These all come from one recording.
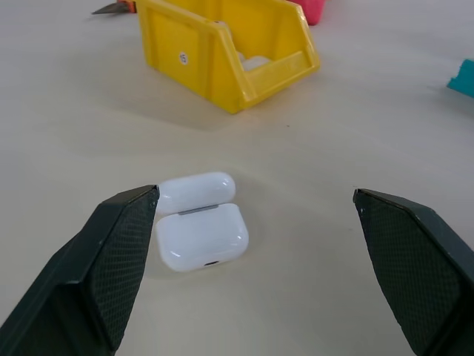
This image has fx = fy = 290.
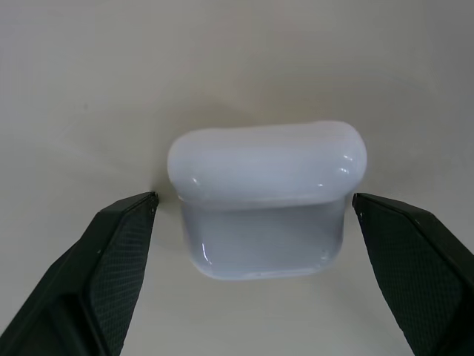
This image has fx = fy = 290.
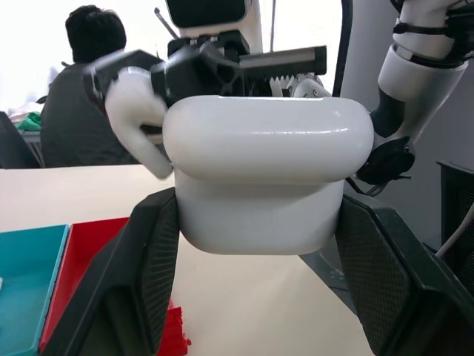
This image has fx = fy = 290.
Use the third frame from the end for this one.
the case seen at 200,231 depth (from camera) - 169 mm.
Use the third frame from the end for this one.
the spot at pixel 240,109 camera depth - 254 mm.
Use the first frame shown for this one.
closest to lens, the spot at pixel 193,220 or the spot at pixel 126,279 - The spot at pixel 126,279.
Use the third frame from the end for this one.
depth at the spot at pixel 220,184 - 184 mm.
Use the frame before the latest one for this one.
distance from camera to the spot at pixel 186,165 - 78 mm.
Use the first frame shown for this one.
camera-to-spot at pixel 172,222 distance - 173 mm.
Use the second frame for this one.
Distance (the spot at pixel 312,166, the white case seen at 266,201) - 14 mm.
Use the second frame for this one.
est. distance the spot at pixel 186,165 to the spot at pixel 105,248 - 28 mm.
